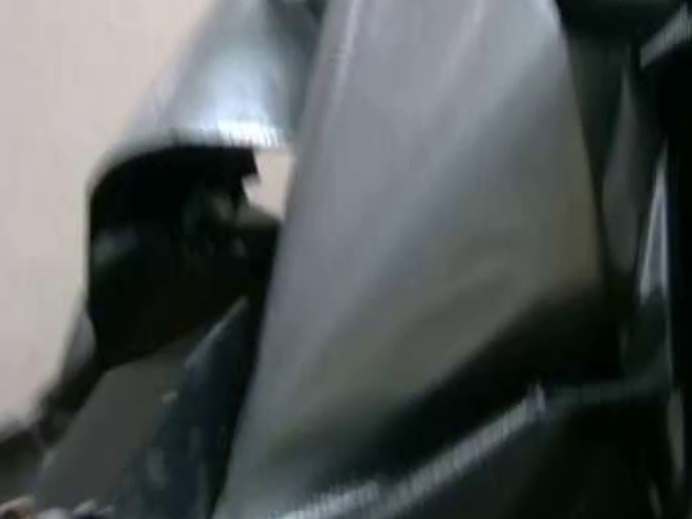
### Please determine how far apart the surface at column 86, row 146 and the surface at column 169, row 11 are. In inches, please. Leave out the unit.
2.8

### How far does the surface at column 29, row 278 lie from the point of view of this shot (inches)? Leave out the unit.
14.8

### Depth estimate for the surface at column 169, row 11, please. In inches, please. Leave out the unit.
13.4

### Camera distance of the surface at column 9, row 320 (inches)? Leave out the unit.
15.1

